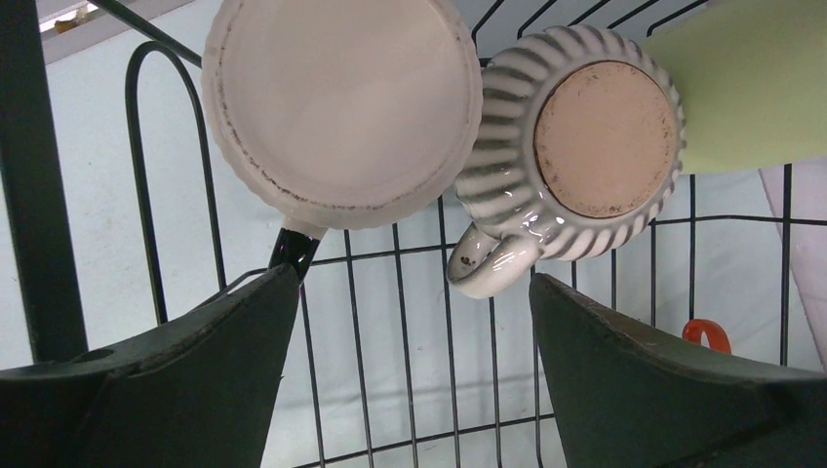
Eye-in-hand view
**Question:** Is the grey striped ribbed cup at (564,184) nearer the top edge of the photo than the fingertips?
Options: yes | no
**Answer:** yes

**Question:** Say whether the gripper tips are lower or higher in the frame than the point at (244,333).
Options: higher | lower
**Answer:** higher

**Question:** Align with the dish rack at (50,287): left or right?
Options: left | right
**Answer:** left

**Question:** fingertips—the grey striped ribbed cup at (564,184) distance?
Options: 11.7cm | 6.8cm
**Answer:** 6.8cm

